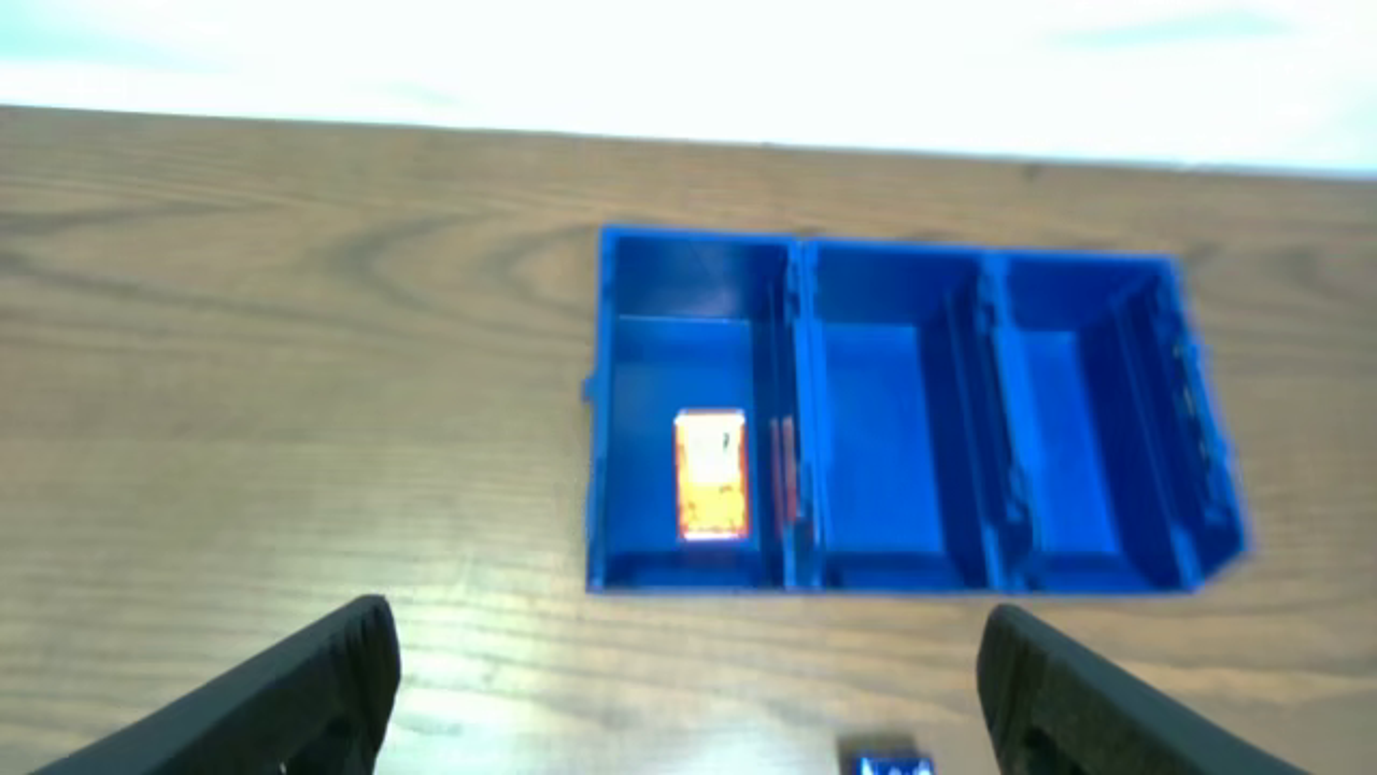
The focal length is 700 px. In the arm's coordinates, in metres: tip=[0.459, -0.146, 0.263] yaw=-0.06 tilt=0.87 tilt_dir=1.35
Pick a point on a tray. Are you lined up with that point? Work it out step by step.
Tray: pixel (1098, 440)
Going straight down, the gripper lands at: (604, 663)
Gap right in the picture ≈ 0.279 m
Gap up in the picture ≈ 0.131 m
Picture right, in the arm's axes = (cos(yaw), sin(yaw)) = (cos(-0.06), sin(-0.06)) = (0.998, -0.060)
Picture up, in the arm's axes = (-sin(yaw), cos(yaw)) = (0.060, 0.998)
Move = gap right · picture right + gap up · picture up = 0.279 · (0.998, -0.060) + 0.131 · (0.060, 0.998) = (0.286, 0.114) m
New position = tip + move = (0.459, -0.146) + (0.286, 0.114) = (0.745, -0.032) m
Length of the move = √(0.286² + 0.114²) = 0.308 m
Lined up (within 0.02 m)? 0.308 ≥ 0.02, so no
